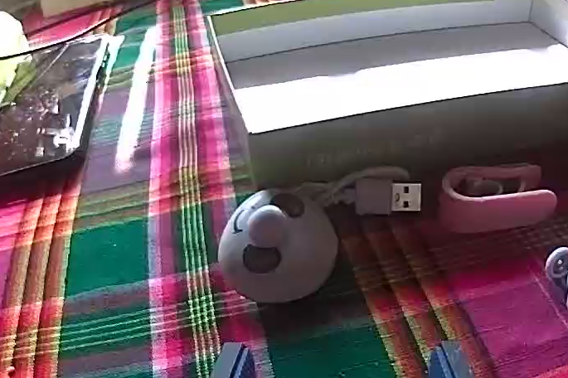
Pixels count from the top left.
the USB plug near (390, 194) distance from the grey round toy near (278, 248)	5 centimeters
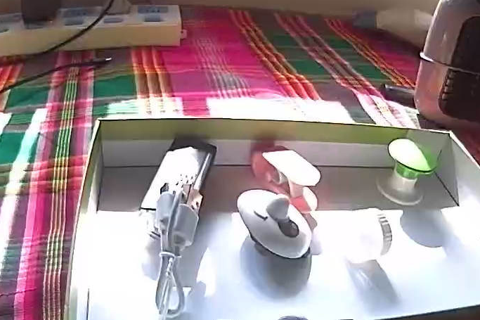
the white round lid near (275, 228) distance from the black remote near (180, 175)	6 centimeters
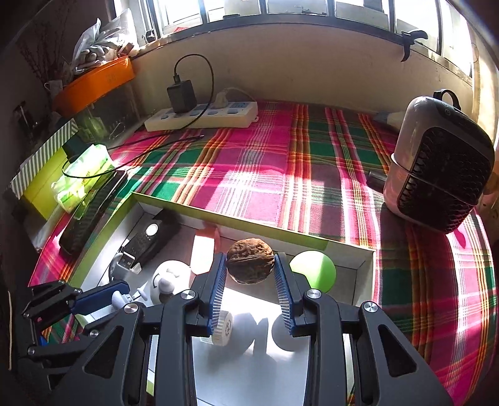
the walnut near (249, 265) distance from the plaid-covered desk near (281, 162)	17 centimeters
